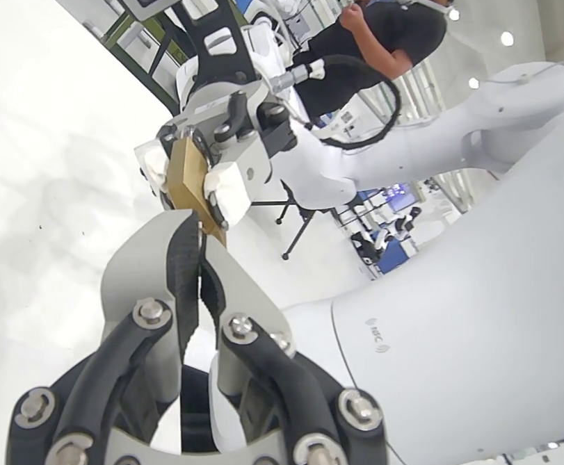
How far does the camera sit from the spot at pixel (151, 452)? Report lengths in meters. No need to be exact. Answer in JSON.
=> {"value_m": 0.06}
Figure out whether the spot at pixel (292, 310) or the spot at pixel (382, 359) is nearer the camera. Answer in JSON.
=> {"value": "spot at pixel (382, 359)"}
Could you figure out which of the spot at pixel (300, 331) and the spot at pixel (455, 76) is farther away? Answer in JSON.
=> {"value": "spot at pixel (455, 76)"}
